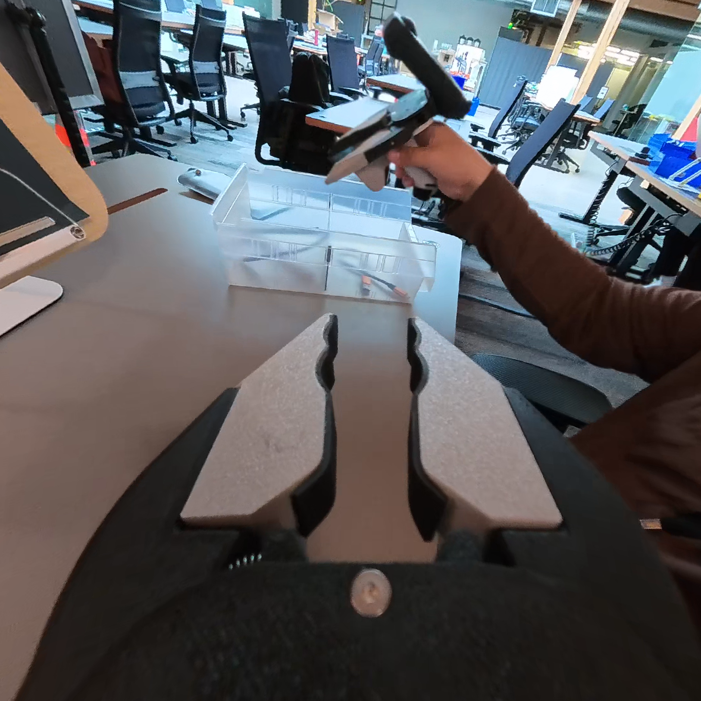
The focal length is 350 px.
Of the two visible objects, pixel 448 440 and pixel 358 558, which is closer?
pixel 448 440

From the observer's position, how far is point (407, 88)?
2395 mm

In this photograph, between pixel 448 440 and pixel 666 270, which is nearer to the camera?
pixel 448 440

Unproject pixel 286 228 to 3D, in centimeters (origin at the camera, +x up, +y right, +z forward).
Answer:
(14.8, -7.5, 42.8)

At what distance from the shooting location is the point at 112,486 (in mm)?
278

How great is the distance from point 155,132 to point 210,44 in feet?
3.07

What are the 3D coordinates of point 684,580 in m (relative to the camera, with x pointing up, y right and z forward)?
(-0.168, 0.245, 0.236)

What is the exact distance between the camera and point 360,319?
47.9 centimetres

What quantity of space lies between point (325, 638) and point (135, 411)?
34.1cm

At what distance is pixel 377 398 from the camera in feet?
1.24

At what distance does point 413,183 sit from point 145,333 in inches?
15.31

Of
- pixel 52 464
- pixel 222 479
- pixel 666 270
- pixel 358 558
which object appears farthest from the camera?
pixel 666 270

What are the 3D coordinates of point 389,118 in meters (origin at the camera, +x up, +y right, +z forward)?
(0.307, 0.054, 0.456)

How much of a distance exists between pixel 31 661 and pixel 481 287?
7.536ft

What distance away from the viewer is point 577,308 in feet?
1.57

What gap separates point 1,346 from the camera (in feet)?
1.20

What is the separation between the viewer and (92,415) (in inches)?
12.64

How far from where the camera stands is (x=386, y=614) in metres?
0.05

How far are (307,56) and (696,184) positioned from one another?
225.9 centimetres

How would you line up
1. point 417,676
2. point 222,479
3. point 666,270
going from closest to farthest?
point 417,676 → point 222,479 → point 666,270

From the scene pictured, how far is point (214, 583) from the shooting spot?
0.05 meters

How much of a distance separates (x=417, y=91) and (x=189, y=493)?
0.53 m

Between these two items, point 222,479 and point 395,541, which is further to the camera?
point 395,541
